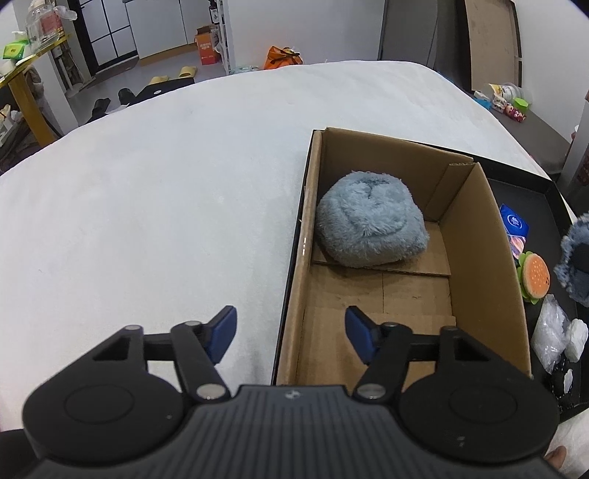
From the viewpoint of this photo, the open cardboard box at pixel (485,258) is 16.3cm away.
The estimated depth of the blue-grey fluffy plush at pixel (368,224) from the camera is 17.0cm.
The spot at pixel (198,289) is at a depth of 22.9cm.
The offset in depth of the spot at pixel (356,129) relative to the spot at pixel (361,186) is 15.4cm.
Depth comparison of the spot at pixel (195,76) and the spot at pixel (152,115): the farther is the spot at pixel (195,76).
The vector from the open cardboard box at pixel (485,258) to the blue-grey fluffy plush at pixel (368,224) has a length of 9.5cm.
The camera depth at the spot at pixel (287,74) is 45.8cm.
The distance from the camera to the spot at pixel (514,223) is 22.9cm.
